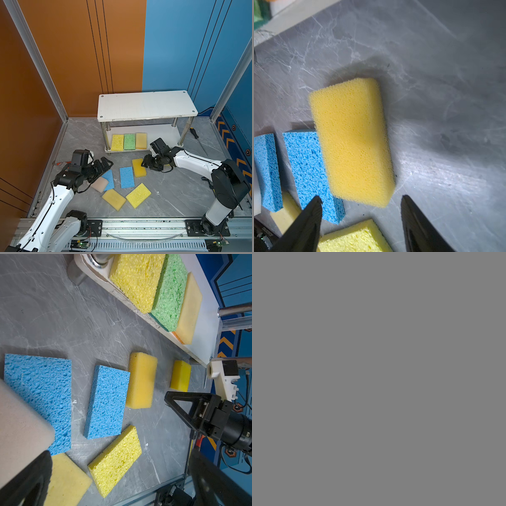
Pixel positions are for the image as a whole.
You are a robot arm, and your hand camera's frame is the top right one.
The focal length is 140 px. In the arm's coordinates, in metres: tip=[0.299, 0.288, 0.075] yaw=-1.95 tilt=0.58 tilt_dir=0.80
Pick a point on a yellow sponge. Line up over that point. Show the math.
Yellow sponge: pixel (351, 142)
Where the gripper would land: (380, 173)
Gap right in the image ≈ -0.029 m
Gap up in the image ≈ 0.023 m
Image right, in the arm's axes = (cos(yaw), sin(yaw)) = (cos(-1.95), sin(-1.95)) = (-0.370, -0.929)
Image up, in the arm's axes = (-sin(yaw), cos(yaw)) = (0.929, -0.370)
Move = gap right * image right + gap up * image up = -0.029 * (-0.370, -0.929) + 0.023 * (0.929, -0.370) = (0.032, 0.018) m
New position = tip + move = (0.299, 0.288) + (0.032, 0.018) = (0.331, 0.306) m
Distance to move = sqrt(0.032^2 + 0.018^2) = 0.037 m
Lined up to begin with (within 0.02 m)? 0.037 >= 0.02, so no
